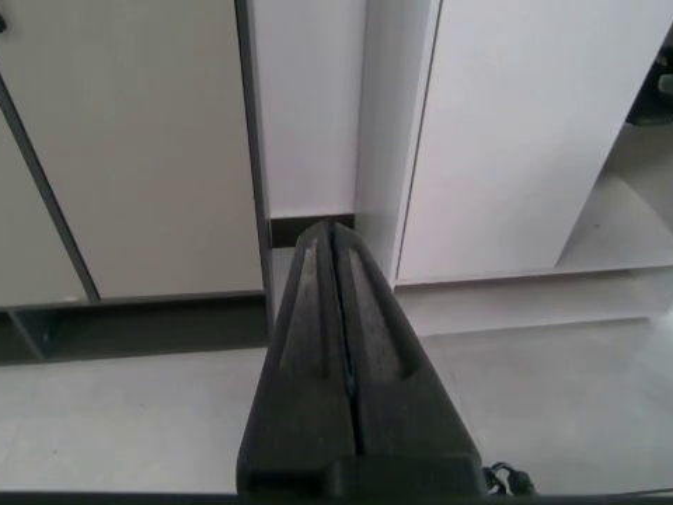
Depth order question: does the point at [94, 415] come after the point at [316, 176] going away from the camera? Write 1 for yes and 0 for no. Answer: 0
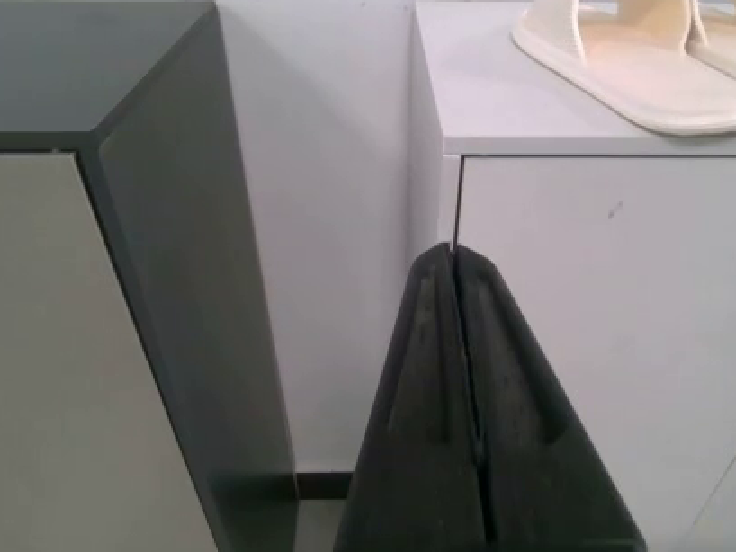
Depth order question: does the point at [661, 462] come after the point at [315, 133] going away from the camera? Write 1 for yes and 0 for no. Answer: 0
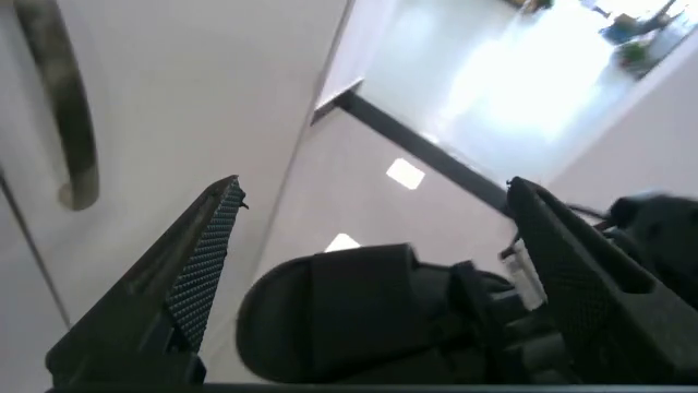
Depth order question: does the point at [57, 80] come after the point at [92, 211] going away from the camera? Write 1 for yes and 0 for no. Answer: 0
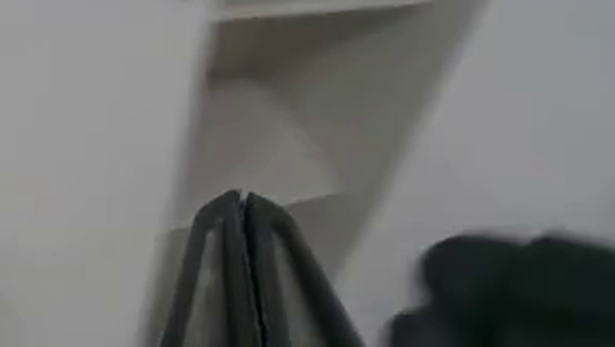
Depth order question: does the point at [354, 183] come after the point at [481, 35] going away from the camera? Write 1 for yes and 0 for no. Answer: 1
